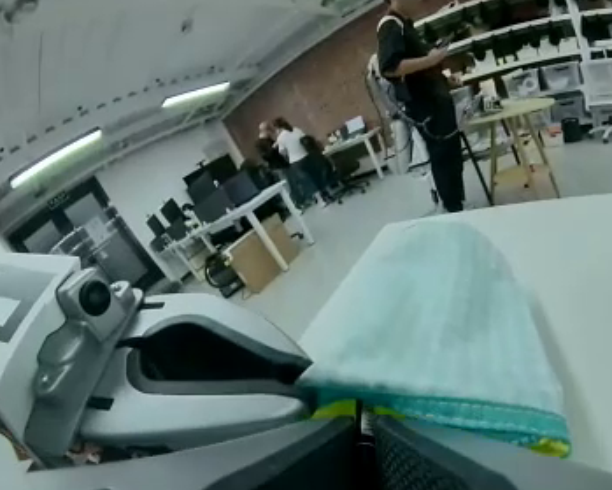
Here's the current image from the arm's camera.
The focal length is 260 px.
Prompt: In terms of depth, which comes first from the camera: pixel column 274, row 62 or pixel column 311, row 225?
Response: The nearer one is pixel column 311, row 225.

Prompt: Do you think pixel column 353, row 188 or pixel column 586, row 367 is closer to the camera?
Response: pixel column 586, row 367

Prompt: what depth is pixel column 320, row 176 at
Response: 4.33 m.

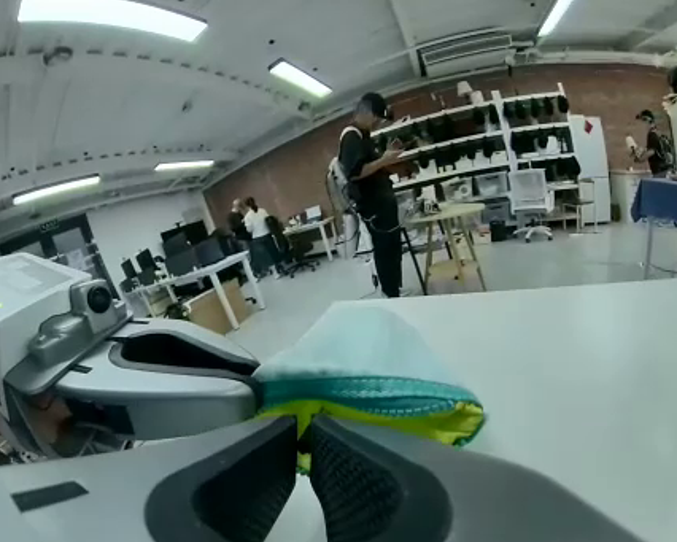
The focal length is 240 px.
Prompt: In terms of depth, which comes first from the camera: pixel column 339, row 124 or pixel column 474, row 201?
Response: The nearer one is pixel column 474, row 201.

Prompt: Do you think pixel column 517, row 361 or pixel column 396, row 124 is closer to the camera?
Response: pixel column 517, row 361

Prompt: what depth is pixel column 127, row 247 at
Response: 4.01 m.

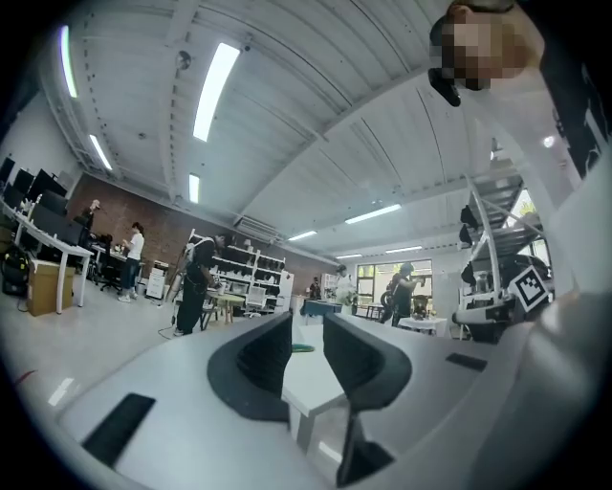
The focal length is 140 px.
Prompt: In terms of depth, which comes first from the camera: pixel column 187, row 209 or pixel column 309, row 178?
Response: The nearer one is pixel column 309, row 178.

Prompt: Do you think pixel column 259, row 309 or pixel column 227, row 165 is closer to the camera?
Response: pixel column 227, row 165

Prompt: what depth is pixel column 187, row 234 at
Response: 3.52 m.

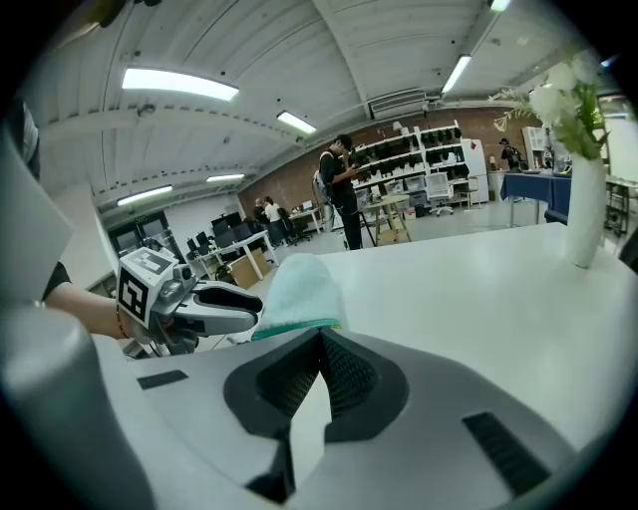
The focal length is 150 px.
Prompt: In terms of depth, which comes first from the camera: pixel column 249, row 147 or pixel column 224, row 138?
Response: The nearer one is pixel column 224, row 138.

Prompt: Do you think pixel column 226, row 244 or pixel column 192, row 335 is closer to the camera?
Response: pixel column 192, row 335

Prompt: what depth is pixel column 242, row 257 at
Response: 2.43 m.

